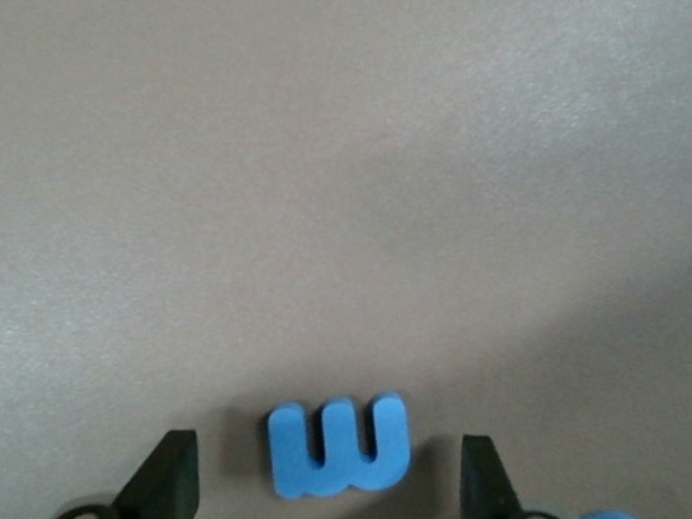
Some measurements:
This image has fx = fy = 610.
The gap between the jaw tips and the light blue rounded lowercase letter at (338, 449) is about 0.011 meters.
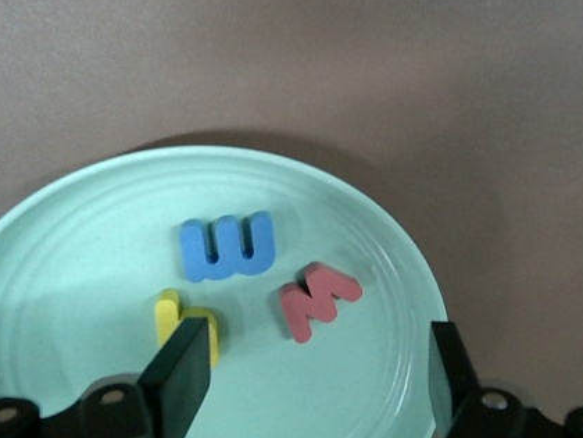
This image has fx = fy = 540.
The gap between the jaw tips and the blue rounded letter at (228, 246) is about 0.068 meters.
